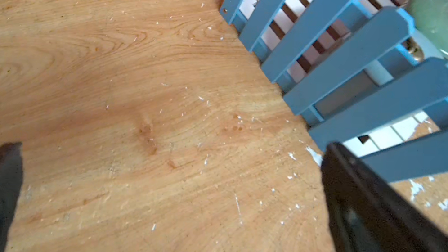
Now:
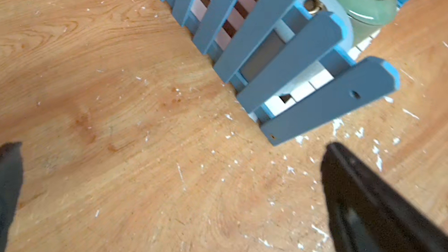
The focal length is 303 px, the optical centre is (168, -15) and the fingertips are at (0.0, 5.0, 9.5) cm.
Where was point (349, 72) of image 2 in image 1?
out of view
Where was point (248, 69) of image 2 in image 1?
[324, 106]
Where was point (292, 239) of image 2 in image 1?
out of view
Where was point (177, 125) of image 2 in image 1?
[237, 154]
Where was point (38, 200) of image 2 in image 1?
[100, 201]
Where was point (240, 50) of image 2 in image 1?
[318, 85]
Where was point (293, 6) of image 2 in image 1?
[395, 48]
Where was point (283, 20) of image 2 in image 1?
[379, 61]
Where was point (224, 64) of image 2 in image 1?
[296, 97]
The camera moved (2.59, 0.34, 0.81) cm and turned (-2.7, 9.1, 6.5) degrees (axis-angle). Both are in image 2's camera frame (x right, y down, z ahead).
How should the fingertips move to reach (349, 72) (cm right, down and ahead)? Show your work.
Same point in image 1: out of view, so can't triangulate
Estimated depth ≈ 19.0 cm
Right of the camera ≈ 11.4 cm
Down from the camera ≈ 5.2 cm
From the fingertips = (right, down, depth) - fingertips = (11.4, 5.2, 19.0) - (0.0, 5.0, 9.5) = (11.4, 0.2, 9.5) cm
Between the fingers? no
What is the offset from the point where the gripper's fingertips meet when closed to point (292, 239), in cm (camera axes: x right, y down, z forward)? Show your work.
Same point in image 1: out of view, so can't triangulate
Estimated depth ≈ 25.7 cm
Right of the camera ≈ 10.5 cm
Down from the camera ≈ 20.3 cm
From the fingertips = (right, down, depth) - fingertips = (10.5, 20.3, 25.7) - (0.0, 5.0, 9.5) = (10.5, 15.3, 16.2) cm
Between the fingers? no
